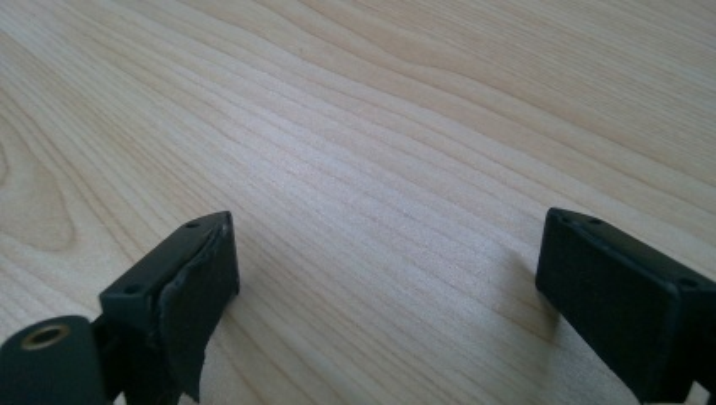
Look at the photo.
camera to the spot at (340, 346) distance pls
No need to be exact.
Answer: The camera is 4 inches from the spot at (340, 346).
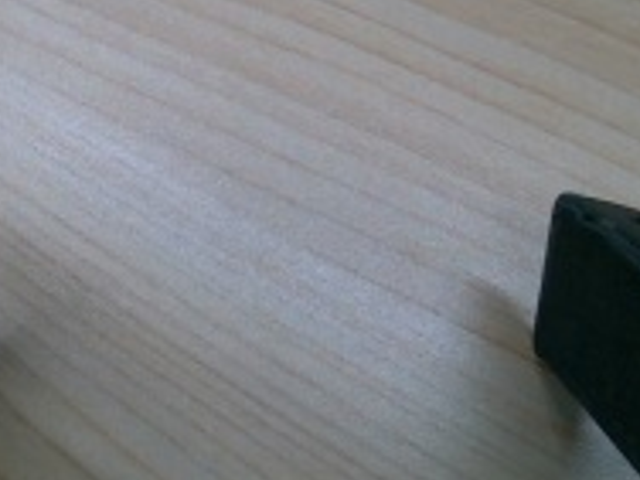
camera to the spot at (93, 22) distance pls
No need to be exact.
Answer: The camera is 5 inches from the spot at (93, 22).
